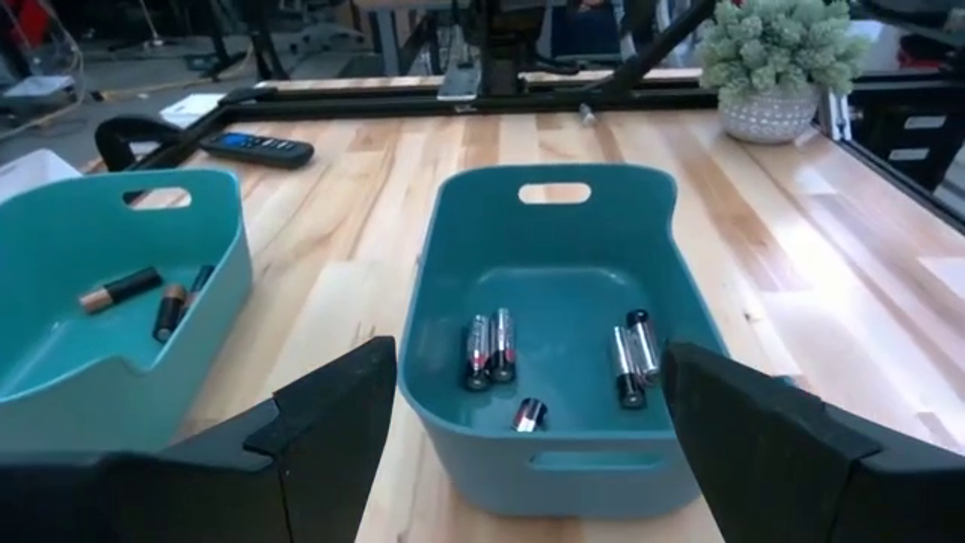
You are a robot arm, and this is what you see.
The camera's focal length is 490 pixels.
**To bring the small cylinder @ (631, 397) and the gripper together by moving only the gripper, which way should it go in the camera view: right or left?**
Right.

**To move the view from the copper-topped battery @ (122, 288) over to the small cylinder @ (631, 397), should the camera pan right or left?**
Right.

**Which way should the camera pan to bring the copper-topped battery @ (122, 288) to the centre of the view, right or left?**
Left.

